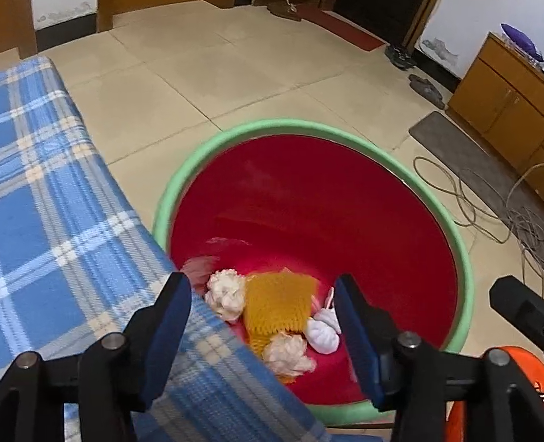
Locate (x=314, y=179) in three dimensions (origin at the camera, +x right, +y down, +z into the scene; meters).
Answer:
(0.043, -0.042, 0.319)

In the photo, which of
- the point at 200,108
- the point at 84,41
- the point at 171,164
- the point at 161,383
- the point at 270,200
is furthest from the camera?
the point at 84,41

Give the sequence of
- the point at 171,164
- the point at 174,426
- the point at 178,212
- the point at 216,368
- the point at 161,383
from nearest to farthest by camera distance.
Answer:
the point at 161,383 → the point at 174,426 → the point at 216,368 → the point at 178,212 → the point at 171,164

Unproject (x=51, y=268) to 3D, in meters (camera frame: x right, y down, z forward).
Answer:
(-0.117, 0.028, 0.139)

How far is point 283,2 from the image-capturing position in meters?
1.93

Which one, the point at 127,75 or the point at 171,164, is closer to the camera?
the point at 171,164

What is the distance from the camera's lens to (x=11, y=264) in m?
0.13

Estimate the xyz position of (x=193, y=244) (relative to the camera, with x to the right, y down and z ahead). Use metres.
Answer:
(-0.075, 0.023, 0.298)

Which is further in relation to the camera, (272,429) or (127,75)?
(127,75)

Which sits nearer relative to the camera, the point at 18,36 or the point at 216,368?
the point at 216,368

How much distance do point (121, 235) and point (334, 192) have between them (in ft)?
0.74

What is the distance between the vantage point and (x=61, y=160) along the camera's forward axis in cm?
17.6

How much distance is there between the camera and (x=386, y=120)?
1368mm

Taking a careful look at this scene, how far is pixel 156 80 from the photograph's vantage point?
1.15 m

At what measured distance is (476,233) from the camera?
1.09 metres

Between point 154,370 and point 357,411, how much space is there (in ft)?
0.42

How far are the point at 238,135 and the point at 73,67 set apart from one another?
1.35 meters

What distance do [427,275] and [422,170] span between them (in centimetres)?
110.3

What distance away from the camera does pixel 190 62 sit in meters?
1.28

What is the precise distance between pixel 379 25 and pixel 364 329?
107.47 inches

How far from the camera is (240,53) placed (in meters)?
1.42

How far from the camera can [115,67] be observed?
1.15 meters

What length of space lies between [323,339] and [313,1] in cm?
276.5
